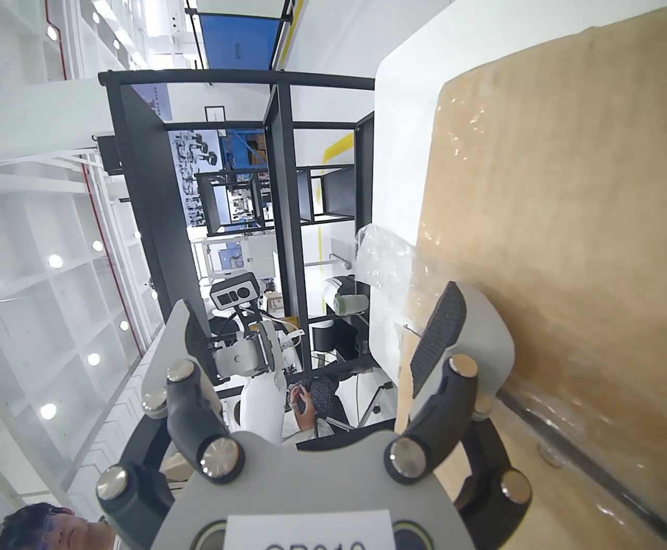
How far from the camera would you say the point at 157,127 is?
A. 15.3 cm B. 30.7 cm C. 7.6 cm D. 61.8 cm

D

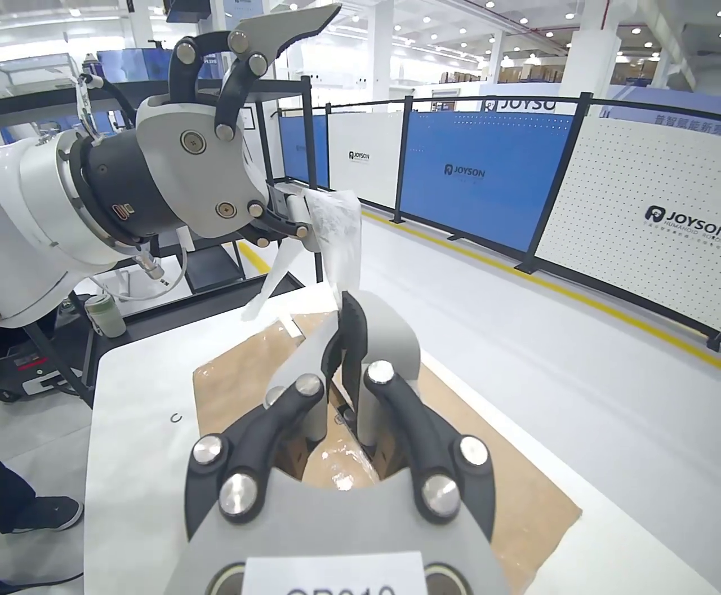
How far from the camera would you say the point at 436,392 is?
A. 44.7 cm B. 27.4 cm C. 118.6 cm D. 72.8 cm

B

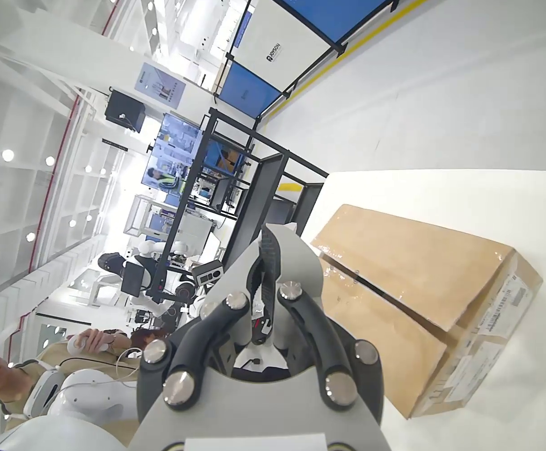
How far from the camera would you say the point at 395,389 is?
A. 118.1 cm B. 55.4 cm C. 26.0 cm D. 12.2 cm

C

